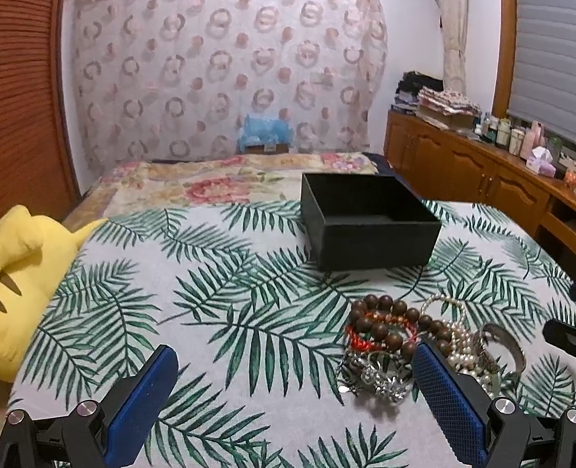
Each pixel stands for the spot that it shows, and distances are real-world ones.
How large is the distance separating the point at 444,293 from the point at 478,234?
173 millimetres

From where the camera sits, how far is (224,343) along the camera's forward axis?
0.213m

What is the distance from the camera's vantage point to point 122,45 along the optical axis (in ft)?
4.884

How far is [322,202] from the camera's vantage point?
376mm

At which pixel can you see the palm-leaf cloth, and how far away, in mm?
(220, 321), 232 mm

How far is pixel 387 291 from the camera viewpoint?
0.267 metres

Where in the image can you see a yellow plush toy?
(7, 292)

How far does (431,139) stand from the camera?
168.3cm

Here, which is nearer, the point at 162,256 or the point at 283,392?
the point at 283,392

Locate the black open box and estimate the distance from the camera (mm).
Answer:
[367, 230], 264 mm

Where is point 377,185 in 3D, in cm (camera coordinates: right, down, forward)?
(11.8, -6.6, 37.5)

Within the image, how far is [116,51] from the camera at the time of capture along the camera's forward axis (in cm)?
150.0

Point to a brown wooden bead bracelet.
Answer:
(384, 316)

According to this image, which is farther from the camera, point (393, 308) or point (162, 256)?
point (162, 256)

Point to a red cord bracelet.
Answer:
(360, 342)

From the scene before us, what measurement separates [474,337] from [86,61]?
96.92 inches

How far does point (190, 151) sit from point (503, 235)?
2055 mm

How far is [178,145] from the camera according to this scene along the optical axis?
197.9cm

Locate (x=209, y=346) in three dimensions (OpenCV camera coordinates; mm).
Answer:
(-61, 86, 209)

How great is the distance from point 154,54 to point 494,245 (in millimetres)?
2156

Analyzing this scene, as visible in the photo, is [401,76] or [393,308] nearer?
[393,308]

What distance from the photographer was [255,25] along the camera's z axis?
1653 mm
